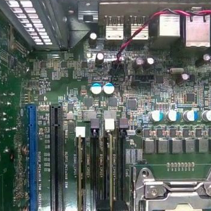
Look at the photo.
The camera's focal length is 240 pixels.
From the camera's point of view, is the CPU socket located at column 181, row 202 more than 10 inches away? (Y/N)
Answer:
N
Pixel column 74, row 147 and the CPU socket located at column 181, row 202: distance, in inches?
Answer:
About 3.6 inches, straight-line.
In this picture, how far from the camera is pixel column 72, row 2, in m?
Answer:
I'd say 0.149 meters.
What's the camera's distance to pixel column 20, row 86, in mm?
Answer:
Roughly 150 millimeters from the viewpoint.
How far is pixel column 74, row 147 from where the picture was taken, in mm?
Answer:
180 millimeters.
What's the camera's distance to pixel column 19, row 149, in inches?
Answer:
5.7 inches from the camera.
